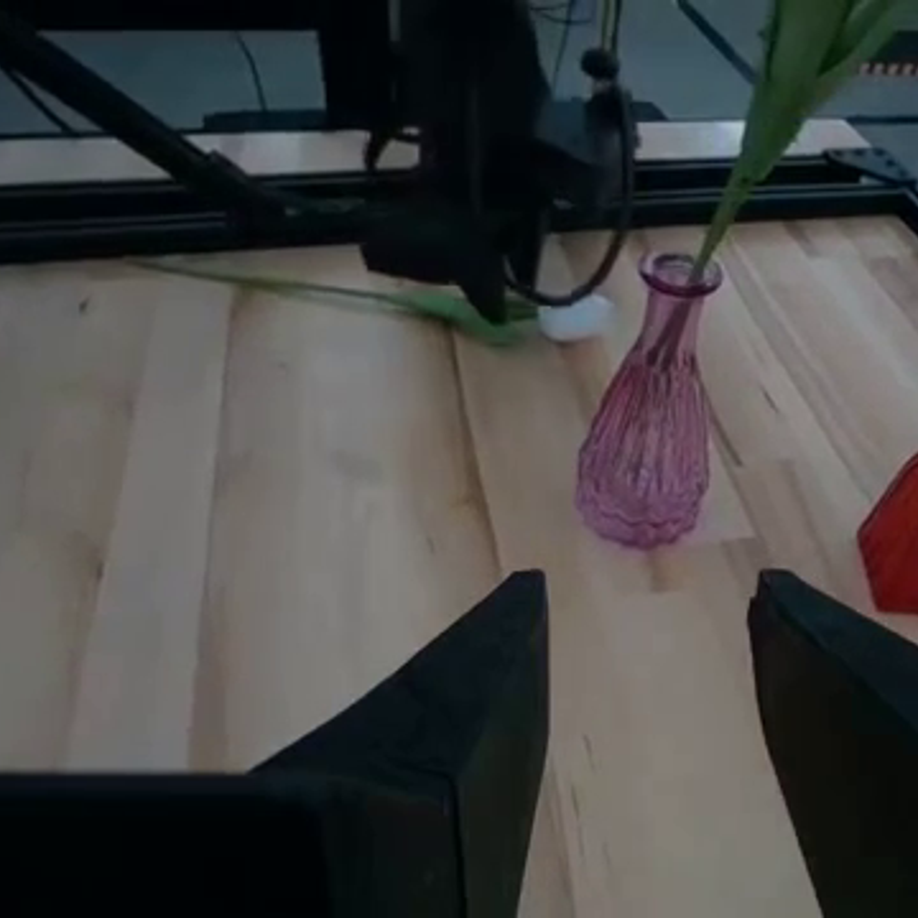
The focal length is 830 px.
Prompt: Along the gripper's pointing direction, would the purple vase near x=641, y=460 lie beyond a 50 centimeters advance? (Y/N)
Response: N

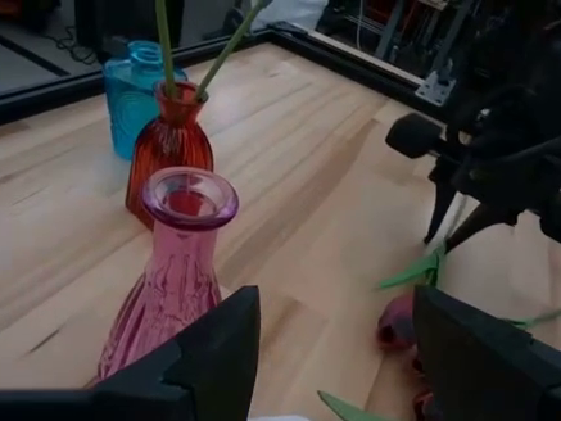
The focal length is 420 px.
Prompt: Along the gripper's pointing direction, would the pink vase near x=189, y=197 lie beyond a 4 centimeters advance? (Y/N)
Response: Y

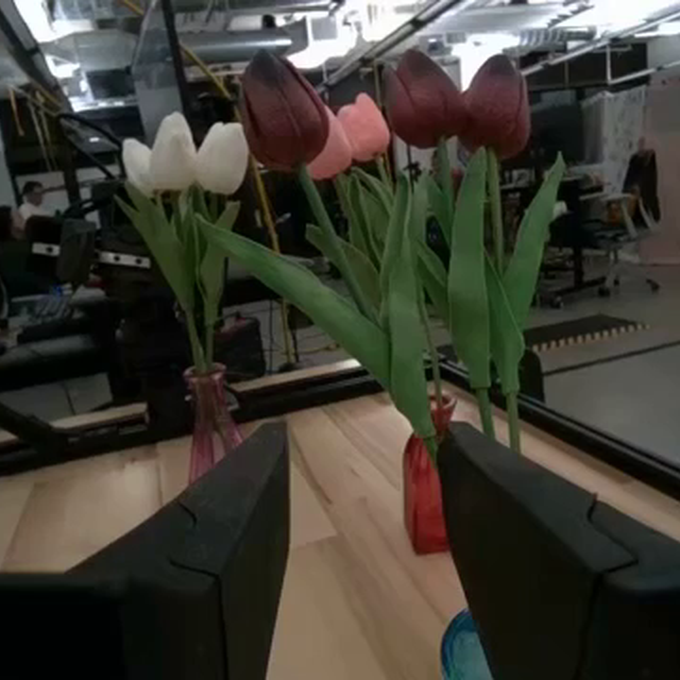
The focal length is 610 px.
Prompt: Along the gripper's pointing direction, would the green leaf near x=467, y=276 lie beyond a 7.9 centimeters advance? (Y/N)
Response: Y

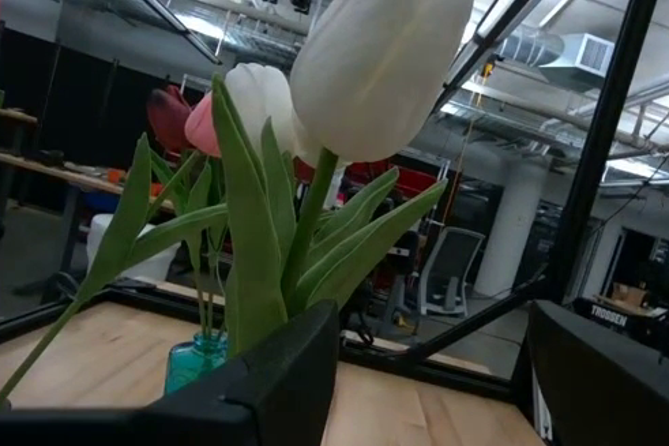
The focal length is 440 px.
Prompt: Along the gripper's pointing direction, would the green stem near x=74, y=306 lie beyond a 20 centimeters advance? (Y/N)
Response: N

